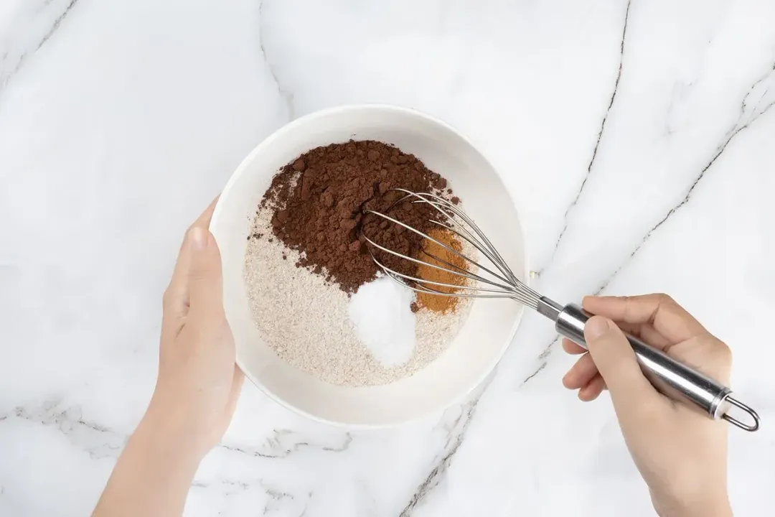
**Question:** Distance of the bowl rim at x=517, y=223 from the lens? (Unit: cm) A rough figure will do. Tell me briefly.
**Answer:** Looks like 50 centimetres.

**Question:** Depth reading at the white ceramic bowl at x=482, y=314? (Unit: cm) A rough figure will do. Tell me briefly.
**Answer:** It's about 55 centimetres away.

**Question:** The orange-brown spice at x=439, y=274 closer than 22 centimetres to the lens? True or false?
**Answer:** false

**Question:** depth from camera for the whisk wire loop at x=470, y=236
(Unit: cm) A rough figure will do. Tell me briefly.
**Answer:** Somewhere near 54 centimetres.

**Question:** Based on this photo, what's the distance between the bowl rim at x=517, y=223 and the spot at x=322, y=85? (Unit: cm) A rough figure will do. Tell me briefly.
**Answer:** Looks like 17 centimetres.

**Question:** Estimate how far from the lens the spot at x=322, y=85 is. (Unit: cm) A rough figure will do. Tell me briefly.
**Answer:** That's 55 centimetres.

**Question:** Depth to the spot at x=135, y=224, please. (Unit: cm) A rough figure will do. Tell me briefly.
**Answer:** Estimated at 55 centimetres.

